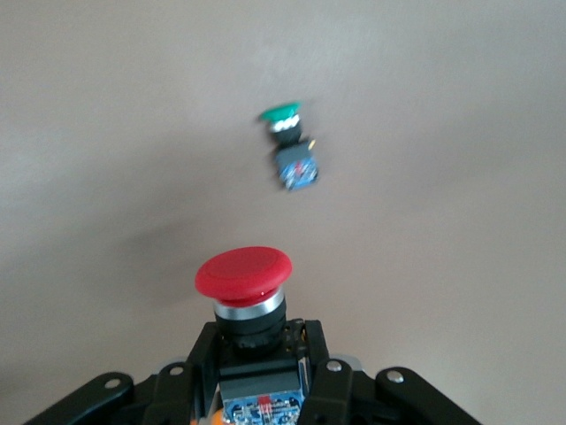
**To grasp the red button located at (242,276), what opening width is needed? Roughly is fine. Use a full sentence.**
The red button located at (242,276) has a width of 0.04 m.

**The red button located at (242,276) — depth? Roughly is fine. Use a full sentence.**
Seen from the camera, the red button located at (242,276) lies at a depth of 0.15 m.

